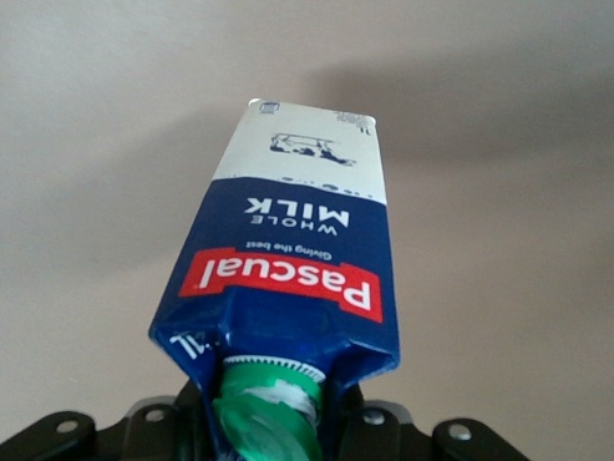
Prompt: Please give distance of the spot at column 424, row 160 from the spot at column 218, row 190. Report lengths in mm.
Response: 271

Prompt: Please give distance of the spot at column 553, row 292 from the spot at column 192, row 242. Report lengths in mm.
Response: 422

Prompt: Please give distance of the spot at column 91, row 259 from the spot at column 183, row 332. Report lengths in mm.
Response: 367

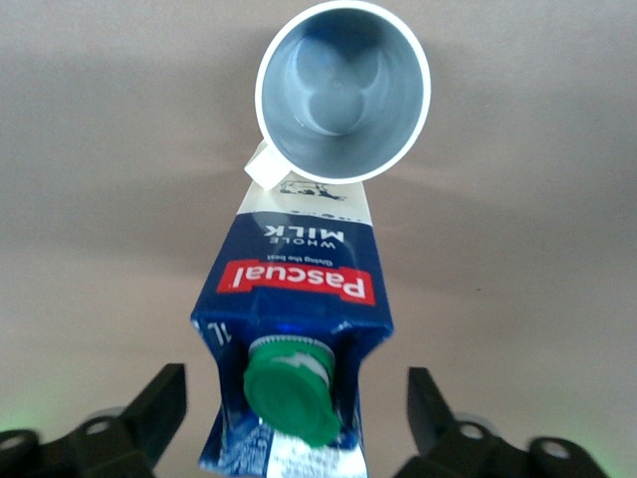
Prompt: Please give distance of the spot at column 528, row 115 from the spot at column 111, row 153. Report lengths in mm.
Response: 309

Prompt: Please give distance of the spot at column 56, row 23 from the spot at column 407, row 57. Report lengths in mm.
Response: 231

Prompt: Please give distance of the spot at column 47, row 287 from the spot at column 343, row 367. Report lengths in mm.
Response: 336

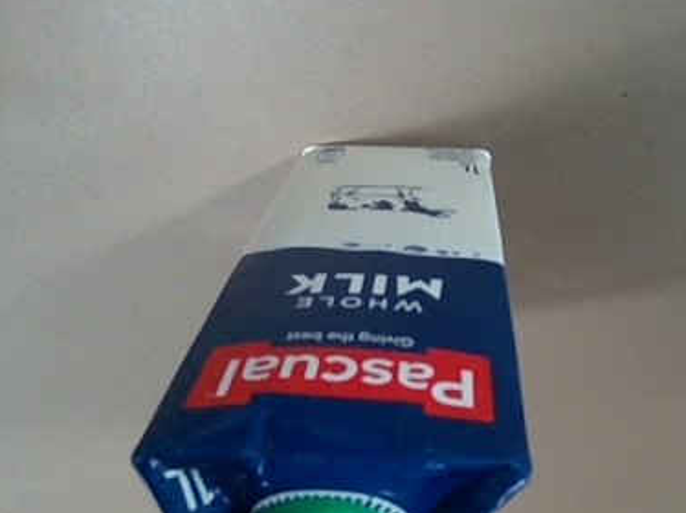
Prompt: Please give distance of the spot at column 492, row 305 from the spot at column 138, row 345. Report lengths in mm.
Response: 226

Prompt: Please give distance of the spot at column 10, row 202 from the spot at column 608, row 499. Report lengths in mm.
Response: 319

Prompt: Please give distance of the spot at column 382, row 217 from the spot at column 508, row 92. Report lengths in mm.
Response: 98

